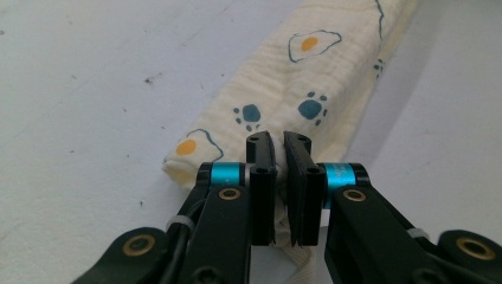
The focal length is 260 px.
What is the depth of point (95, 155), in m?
0.15
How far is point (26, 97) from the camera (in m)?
0.18
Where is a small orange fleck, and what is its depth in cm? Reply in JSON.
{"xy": [187, 146], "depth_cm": 11.8}
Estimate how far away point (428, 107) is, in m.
0.16
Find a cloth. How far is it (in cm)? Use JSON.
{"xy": [298, 89], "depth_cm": 12.9}
